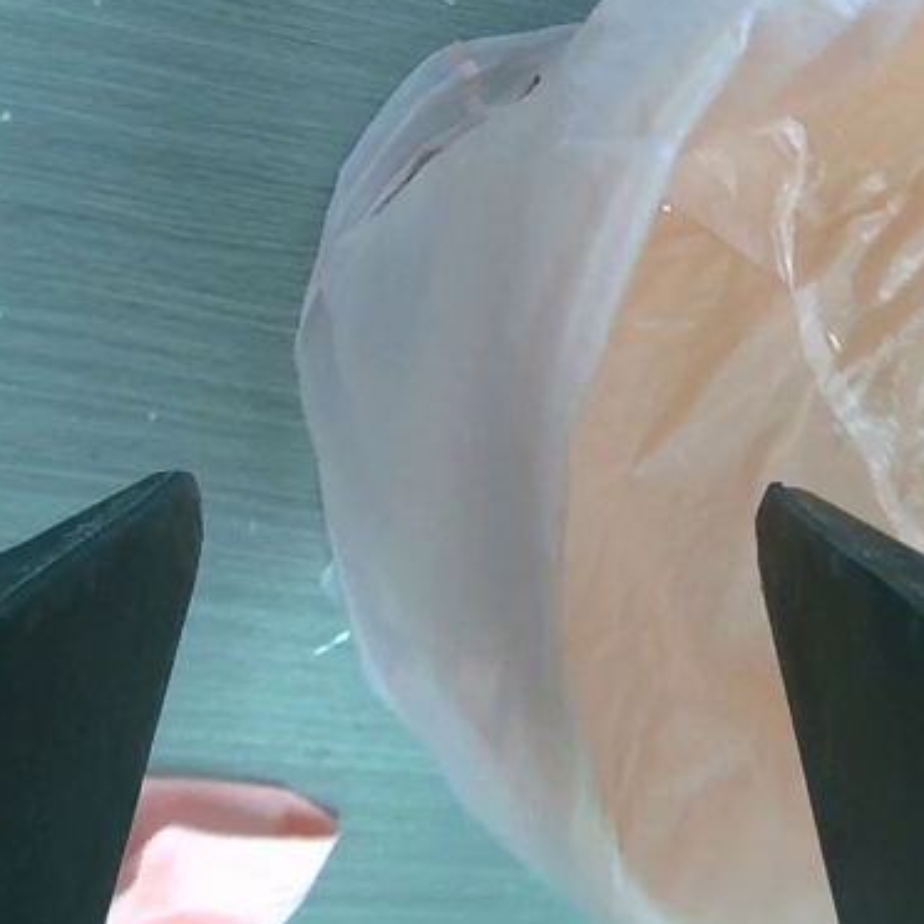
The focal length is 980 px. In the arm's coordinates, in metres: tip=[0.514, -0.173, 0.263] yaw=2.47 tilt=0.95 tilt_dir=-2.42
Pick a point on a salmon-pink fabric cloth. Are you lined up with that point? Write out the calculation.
Salmon-pink fabric cloth: pixel (227, 855)
Spot straight below the gripper: (332, 454)
Offset right in the picture ≈ -0.037 m
Offset up in the picture ≈ -0.145 m
Picture right, in the arm's axes = (cos(yaw), sin(yaw)) = (cos(2.47), sin(2.47)) = (-0.783, 0.622)
Picture up, in the arm's axes = (-sin(yaw), cos(yaw)) = (-0.622, -0.783)
Move = offset right * picture right + offset up * picture up = -0.037 * (-0.783, 0.622) + (-0.145) * (-0.622, -0.783) = (0.119, 0.091) m
Goal = tip + move = (0.514, -0.173) + (0.119, 0.091) = (0.633, -0.082) m
Length of the move = sqrt(0.119^2 + 0.091^2) = 0.150 m
Lined up (within 0.02 m)? 0.150 >= 0.02, so no
